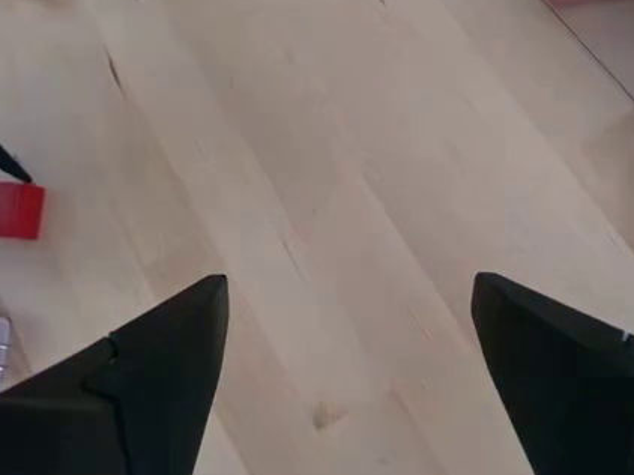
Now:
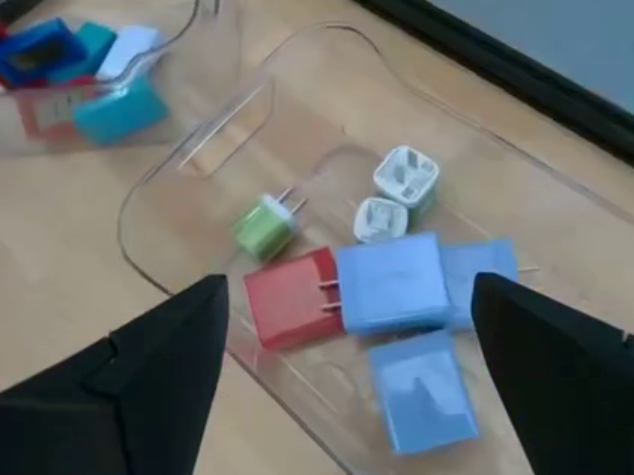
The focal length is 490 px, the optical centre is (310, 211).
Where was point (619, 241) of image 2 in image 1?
out of view
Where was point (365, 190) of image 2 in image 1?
out of view
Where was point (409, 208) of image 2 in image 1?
out of view
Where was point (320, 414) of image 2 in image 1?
[595, 75]
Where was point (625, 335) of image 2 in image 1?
on the gripper
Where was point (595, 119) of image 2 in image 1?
out of view
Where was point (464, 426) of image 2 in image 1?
out of view
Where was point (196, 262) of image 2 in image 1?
out of view
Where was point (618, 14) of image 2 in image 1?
out of view
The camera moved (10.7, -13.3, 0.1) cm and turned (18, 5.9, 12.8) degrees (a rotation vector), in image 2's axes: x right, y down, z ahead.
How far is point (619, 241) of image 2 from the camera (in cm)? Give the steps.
In image 1: out of view, so can't triangulate
Depth by eye ≈ 29.5 cm
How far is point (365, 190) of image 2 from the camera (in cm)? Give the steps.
In image 1: out of view, so can't triangulate
Depth by eye ≈ 33.7 cm
